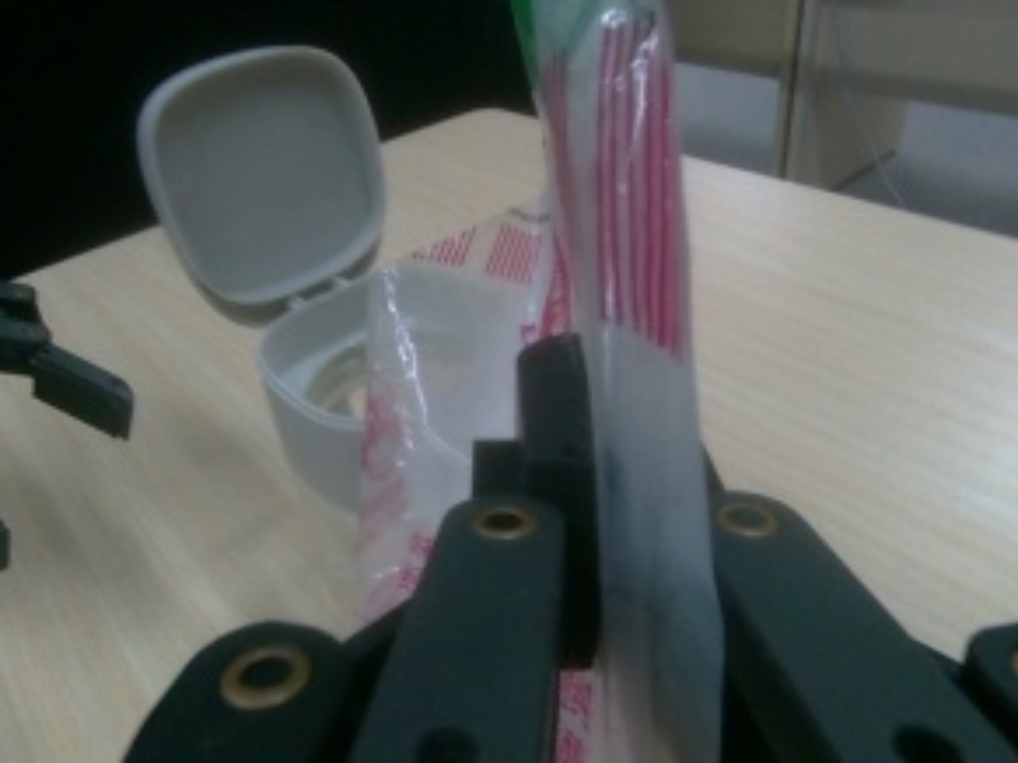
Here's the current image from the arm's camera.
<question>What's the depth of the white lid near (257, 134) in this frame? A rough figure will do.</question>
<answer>approx. 23 centimetres</answer>
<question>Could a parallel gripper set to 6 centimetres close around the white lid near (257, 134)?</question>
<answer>no</answer>
